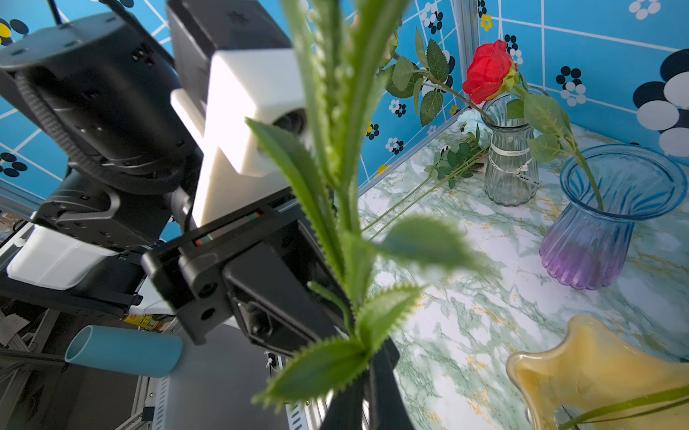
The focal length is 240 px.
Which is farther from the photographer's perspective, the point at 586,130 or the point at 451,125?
the point at 451,125

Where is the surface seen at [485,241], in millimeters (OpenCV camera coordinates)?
(299, 53, 495)

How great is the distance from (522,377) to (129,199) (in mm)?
346

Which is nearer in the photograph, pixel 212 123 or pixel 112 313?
pixel 212 123

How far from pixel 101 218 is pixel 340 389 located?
0.657ft

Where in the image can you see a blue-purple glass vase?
(597, 230)

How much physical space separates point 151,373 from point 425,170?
90.6 cm

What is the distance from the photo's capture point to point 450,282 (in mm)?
485

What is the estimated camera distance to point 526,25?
0.51m

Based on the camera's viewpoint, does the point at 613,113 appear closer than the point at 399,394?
No

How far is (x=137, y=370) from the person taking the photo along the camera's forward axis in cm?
66.3

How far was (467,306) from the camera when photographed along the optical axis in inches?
17.66

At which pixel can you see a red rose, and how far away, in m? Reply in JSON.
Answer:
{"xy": [489, 70], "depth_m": 0.318}

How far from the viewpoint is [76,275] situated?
0.999 ft

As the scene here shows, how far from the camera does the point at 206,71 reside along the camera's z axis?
6.9 centimetres

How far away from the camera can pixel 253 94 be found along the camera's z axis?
2.62 inches

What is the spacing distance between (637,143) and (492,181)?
281 mm

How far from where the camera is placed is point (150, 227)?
0.19 meters

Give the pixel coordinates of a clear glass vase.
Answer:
(510, 168)

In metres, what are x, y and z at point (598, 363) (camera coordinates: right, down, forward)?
(0.229, 0.126, 0.206)
